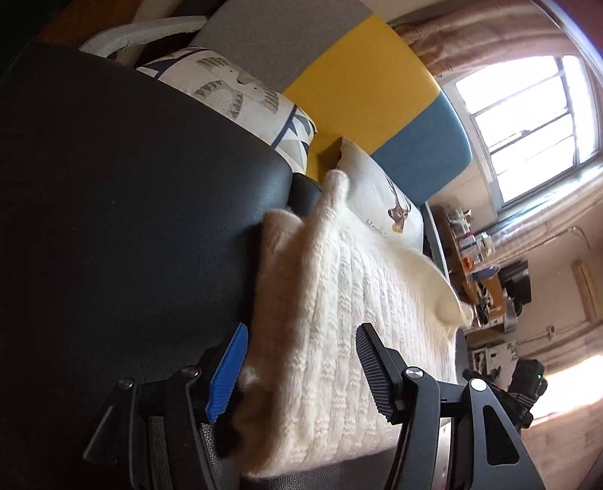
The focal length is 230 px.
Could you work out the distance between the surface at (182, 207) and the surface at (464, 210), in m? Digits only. 1.684
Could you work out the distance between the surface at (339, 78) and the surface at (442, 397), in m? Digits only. 0.777
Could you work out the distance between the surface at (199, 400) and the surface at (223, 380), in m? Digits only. 0.015
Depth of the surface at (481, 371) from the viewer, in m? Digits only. 1.917
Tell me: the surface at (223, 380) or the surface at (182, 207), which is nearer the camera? surface at (223, 380)
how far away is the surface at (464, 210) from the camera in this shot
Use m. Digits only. 1.275
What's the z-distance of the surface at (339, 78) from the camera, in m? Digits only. 0.536
